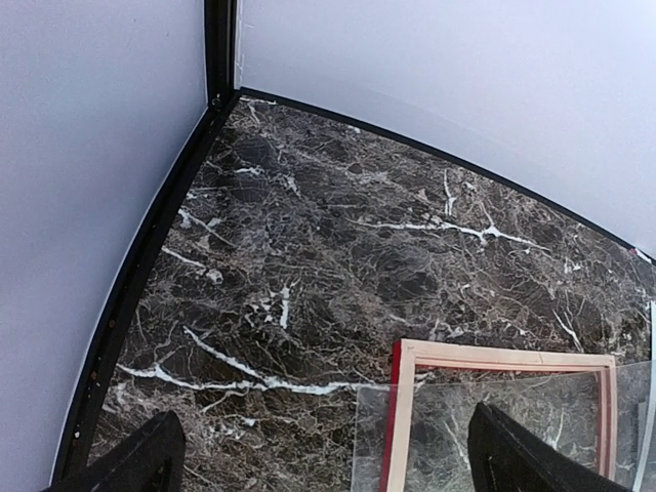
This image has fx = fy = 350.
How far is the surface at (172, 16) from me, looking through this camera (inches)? I'd say 10.7in.
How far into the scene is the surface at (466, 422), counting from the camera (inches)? Estimated at 11.8in.
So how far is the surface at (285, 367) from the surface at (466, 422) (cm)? I get 18.9cm.
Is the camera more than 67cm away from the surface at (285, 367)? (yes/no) no
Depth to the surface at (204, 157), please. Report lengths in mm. Looks like 373mm.
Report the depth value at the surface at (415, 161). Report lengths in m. About 0.425m from the camera.
